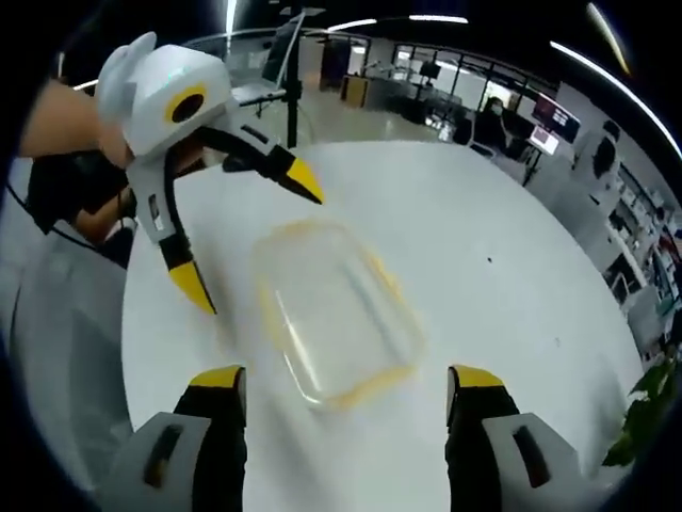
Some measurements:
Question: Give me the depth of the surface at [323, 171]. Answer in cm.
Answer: 47.1 cm

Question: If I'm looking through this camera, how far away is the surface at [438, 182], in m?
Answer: 0.509 m

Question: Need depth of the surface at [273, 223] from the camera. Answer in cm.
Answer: 34.2 cm

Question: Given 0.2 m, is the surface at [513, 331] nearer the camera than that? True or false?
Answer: False

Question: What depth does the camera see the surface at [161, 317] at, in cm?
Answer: 21.4 cm

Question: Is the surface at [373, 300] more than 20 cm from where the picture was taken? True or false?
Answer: True

